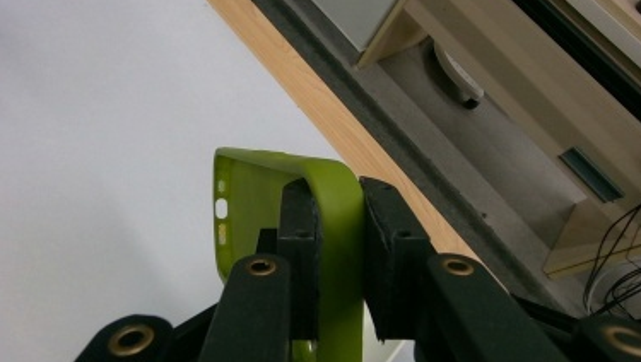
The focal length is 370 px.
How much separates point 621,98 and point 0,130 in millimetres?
1122

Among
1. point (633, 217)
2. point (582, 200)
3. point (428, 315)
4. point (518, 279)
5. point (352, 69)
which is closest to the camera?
point (428, 315)

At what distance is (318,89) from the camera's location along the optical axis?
1.876ft

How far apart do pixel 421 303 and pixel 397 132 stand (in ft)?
5.227

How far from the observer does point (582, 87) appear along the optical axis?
120.2 centimetres

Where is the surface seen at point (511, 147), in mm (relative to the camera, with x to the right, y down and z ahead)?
(975, -170, 1938)

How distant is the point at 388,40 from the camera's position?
1662mm

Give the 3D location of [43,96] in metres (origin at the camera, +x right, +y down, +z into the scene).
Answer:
(-0.280, -0.086, 0.362)

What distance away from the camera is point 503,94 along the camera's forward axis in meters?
1.367

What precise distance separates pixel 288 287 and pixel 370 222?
29 millimetres

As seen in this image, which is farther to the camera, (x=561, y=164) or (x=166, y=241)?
(x=561, y=164)

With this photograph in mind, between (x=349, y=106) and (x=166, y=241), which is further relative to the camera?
(x=349, y=106)

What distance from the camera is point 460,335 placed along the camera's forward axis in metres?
0.055

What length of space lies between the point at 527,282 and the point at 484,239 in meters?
0.229

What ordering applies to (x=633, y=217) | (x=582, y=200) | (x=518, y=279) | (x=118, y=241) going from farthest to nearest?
(x=582, y=200) → (x=518, y=279) → (x=633, y=217) → (x=118, y=241)

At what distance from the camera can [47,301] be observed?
0.917 ft

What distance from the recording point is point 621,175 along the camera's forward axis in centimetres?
123.4

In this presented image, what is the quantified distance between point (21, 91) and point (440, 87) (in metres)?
1.866

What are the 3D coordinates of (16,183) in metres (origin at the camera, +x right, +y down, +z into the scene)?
(-0.267, 0.002, 0.312)

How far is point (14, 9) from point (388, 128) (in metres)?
1.362

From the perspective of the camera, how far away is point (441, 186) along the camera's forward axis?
155.9cm

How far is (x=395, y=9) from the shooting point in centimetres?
146.5

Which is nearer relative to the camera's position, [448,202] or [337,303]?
[337,303]
